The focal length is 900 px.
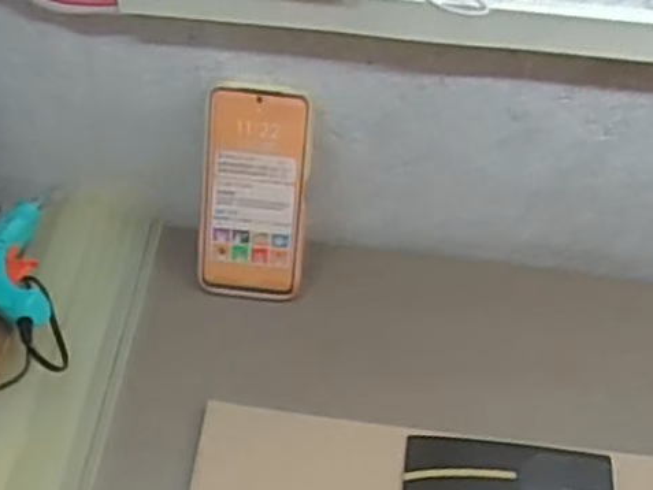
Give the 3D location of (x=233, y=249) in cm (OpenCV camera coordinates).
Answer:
(-7.2, 0.4, 69.4)

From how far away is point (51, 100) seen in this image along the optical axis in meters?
0.680

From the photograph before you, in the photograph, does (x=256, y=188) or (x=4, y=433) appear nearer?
(x=4, y=433)

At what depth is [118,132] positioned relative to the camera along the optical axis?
69.9 centimetres

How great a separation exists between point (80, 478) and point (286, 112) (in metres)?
0.290

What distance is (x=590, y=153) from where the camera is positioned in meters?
0.672

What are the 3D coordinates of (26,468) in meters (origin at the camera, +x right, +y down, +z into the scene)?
(-0.198, 0.148, 0.594)

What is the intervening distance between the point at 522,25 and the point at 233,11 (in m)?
0.193

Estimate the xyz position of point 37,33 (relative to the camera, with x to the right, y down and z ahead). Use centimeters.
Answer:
(-20.4, -14.9, 63.6)

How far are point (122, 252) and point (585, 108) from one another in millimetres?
372

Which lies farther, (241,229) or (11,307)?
(241,229)

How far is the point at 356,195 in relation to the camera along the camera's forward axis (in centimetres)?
71.7

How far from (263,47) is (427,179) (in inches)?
6.62

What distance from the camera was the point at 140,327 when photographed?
684 millimetres

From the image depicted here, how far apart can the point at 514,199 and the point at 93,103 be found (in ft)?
1.093

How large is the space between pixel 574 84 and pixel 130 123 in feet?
1.088

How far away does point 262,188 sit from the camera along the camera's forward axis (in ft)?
2.223

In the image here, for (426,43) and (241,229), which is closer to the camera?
(426,43)

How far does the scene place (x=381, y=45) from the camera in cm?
61.5

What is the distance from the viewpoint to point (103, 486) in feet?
1.967

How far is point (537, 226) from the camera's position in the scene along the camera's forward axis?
727 mm
